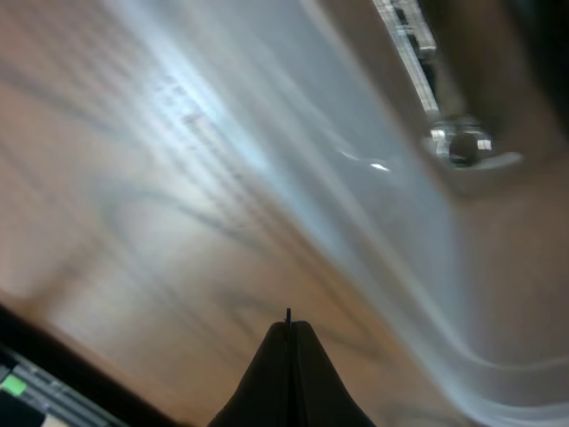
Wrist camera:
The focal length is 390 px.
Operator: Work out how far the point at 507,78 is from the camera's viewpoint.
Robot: About 144 millimeters
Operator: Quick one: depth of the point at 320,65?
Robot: About 157 millimeters
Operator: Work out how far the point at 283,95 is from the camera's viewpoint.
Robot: About 167 millimeters
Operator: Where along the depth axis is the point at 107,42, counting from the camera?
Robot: About 171 millimeters
